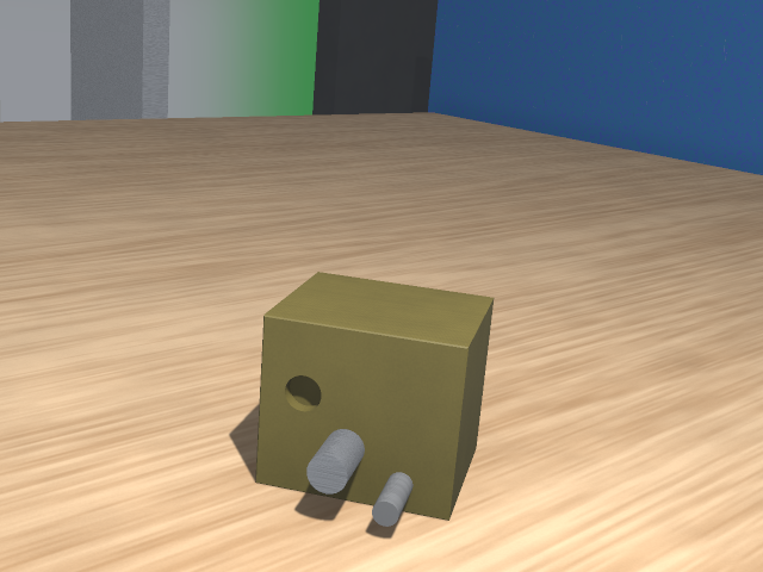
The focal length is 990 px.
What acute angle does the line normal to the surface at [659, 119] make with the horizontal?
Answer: 0 degrees.
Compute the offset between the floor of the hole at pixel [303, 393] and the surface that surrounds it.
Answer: 5mm.
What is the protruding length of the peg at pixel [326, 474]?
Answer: 22mm.
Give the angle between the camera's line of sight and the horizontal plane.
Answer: 16 degrees.
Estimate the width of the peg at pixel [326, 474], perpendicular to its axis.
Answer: 14mm.
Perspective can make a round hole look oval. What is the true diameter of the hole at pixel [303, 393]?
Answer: 14mm.
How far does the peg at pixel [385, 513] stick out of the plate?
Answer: 22mm.
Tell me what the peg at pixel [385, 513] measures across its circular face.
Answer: 9mm.
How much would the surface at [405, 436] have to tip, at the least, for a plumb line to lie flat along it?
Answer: 0 degrees.
